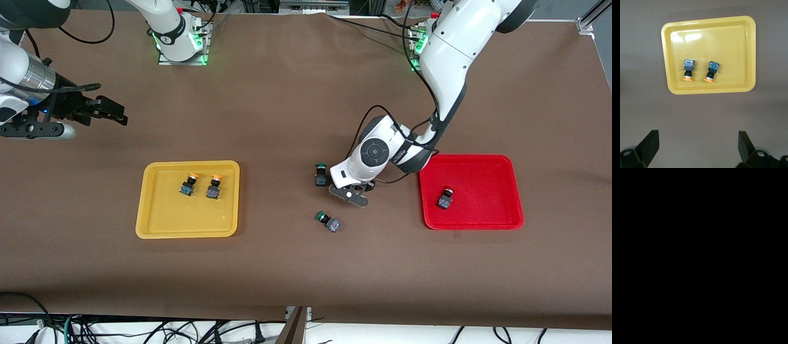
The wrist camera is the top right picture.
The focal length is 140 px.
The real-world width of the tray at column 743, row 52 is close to 34.0 centimeters.
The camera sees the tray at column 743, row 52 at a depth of 50.4 centimeters.
